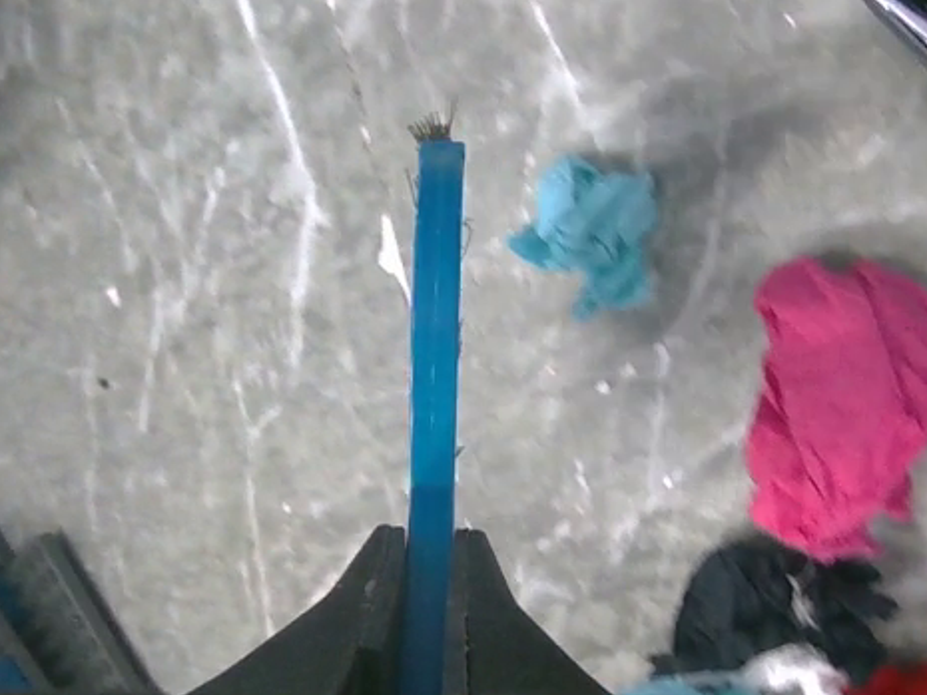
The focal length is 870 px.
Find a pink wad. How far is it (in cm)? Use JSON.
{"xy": [870, 353], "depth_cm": 19.9}
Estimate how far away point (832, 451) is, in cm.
20.3
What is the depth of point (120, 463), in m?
0.457
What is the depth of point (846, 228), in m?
0.218
